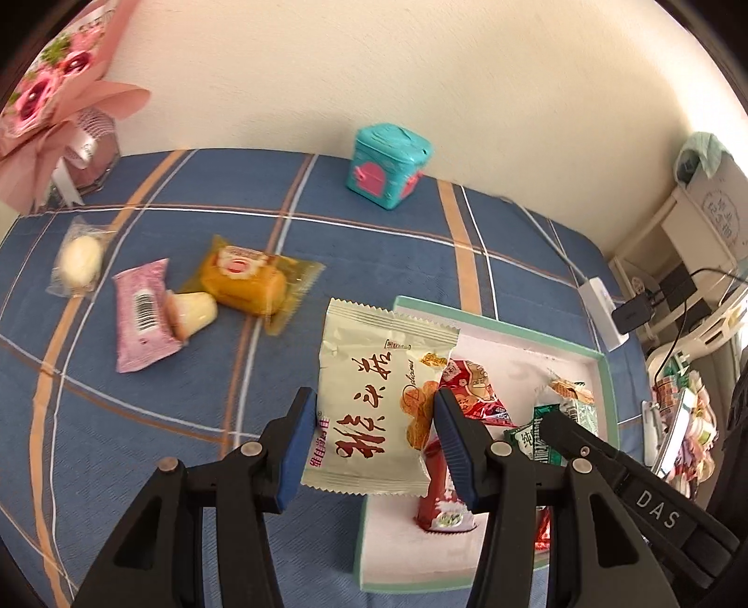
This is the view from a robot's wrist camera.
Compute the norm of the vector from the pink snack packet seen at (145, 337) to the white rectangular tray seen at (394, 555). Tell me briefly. ~25.2 centimeters
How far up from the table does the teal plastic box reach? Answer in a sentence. It's 8.3 centimeters tall.
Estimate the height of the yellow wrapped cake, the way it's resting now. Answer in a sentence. Its top is 4.6 centimeters up.
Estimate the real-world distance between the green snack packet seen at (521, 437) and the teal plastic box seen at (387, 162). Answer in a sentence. They're about 30.7 centimeters apart.
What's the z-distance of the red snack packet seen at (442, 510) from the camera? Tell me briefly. 16.6 centimeters.
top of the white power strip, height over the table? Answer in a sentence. Its top is 2.7 centimeters up.
